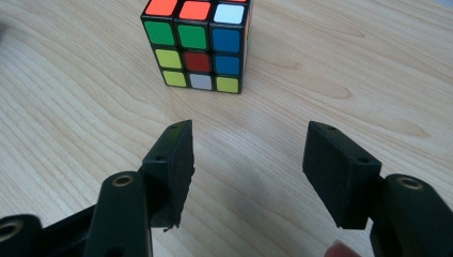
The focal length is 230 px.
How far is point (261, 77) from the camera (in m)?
0.171
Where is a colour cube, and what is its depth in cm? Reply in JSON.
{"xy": [197, 29], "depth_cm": 12.0}
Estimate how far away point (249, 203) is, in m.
0.128
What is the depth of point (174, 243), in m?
0.120
